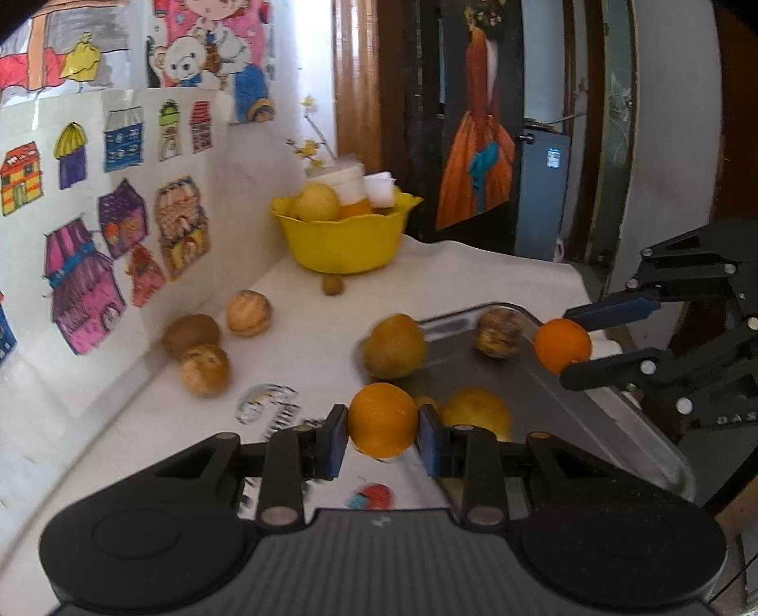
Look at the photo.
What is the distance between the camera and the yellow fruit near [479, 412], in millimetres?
About 218 millimetres from the camera.
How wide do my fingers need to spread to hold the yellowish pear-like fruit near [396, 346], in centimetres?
Somewhere near 6.1 centimetres.
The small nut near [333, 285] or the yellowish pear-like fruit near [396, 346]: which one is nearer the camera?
The yellowish pear-like fruit is nearer.
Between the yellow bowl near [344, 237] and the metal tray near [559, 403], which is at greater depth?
That's the yellow bowl.
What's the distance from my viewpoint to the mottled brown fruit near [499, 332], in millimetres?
314 millimetres.
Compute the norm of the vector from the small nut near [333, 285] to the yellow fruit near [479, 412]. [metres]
About 0.284 metres, straight-line.
